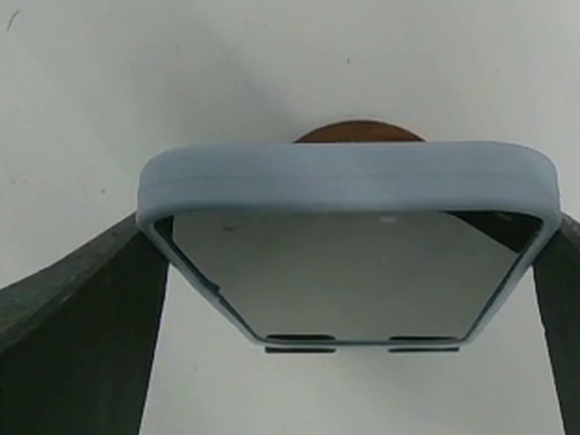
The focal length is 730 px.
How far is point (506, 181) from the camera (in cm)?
11.8
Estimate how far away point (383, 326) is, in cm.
21.6
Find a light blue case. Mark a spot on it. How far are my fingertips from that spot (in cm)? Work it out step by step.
Where the fingertips would meet: at (350, 229), depth: about 14.9 cm
Light blue case: at (341, 244), depth: about 13.5 cm
Forward = object depth - fingertip depth = 13.5 - 14.9 = -1.4 cm
Right of the fingertips: about -0.2 cm
Down from the fingertips: about 0.1 cm
Straight-line distance = sqrt(forward^2 + right^2 + down^2) = sqrt((-1.4)^2 + (-0.2)^2 + 0.1^2) = 1.4 cm
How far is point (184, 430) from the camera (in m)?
0.303
